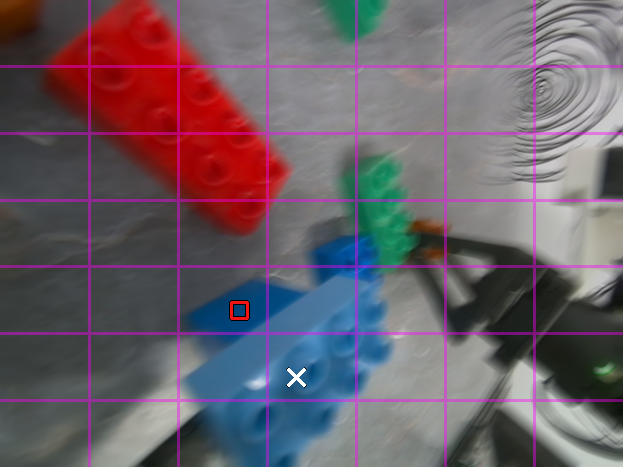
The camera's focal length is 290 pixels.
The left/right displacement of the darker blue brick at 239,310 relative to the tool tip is 4.1 cm to the left.
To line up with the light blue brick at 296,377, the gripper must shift left.
